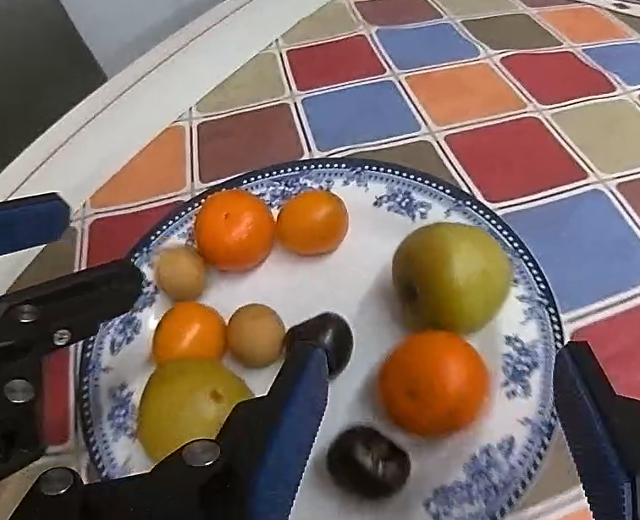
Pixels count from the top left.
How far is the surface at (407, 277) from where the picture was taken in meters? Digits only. 0.203
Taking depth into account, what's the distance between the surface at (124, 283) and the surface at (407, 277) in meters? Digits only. 0.108
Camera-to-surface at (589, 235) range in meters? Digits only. 0.241
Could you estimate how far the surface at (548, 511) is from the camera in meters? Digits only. 0.167
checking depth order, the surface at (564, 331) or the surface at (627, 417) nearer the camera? surface at (627, 417)
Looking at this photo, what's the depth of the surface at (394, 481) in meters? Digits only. 0.170
